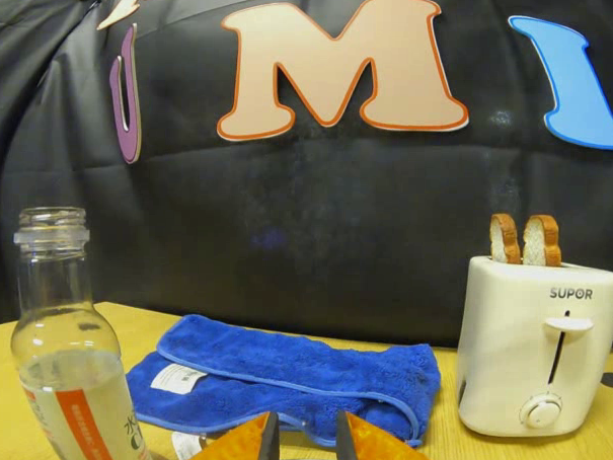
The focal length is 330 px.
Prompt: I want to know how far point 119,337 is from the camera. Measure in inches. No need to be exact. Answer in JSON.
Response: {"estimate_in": 18}

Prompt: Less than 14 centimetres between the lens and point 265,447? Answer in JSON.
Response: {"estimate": true}

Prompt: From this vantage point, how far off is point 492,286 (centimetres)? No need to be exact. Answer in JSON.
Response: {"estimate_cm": 22}

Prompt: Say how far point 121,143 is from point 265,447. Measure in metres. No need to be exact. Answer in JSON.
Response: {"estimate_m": 0.70}

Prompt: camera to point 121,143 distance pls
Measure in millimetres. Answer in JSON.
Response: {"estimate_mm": 591}

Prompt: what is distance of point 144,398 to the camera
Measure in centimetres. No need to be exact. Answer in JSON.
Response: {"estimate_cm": 25}

